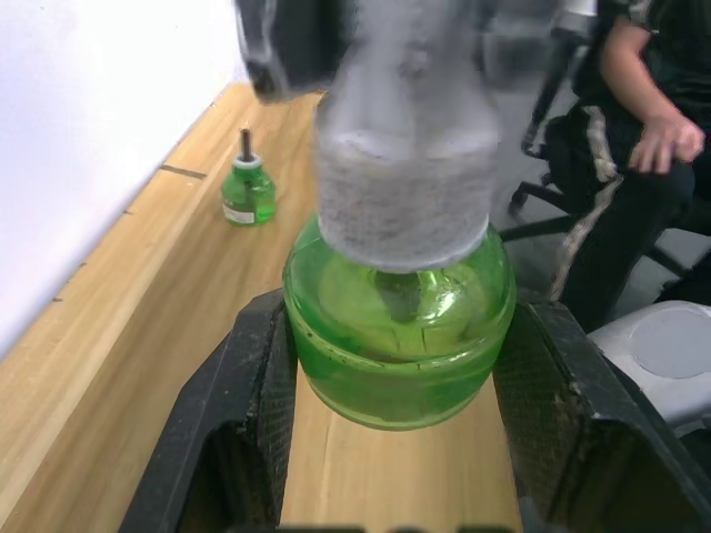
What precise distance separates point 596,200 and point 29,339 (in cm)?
99.7

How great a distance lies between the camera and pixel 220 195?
1.272ft

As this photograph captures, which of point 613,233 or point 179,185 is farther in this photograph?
point 613,233

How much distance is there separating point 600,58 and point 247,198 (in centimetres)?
91.0

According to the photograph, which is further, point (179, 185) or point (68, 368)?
point (179, 185)

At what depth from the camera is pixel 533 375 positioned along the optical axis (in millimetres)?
70

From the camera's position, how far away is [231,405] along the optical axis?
61 millimetres

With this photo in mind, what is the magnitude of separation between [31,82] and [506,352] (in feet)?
0.993

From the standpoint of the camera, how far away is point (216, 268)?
31.7 cm

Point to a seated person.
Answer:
[654, 110]

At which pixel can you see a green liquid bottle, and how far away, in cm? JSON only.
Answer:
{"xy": [397, 333], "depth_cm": 6.7}

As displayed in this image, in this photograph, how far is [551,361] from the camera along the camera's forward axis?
66 mm

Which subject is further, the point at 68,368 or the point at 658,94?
the point at 658,94

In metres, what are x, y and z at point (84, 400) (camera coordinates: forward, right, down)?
(0.234, -0.142, 0.075)

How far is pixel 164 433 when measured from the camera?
0.059 m

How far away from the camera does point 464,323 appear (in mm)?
69

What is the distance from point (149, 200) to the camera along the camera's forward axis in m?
0.376

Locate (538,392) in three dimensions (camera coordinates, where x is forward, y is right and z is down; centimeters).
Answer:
(6.9, 3.0, 2.1)

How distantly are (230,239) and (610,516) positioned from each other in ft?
1.038
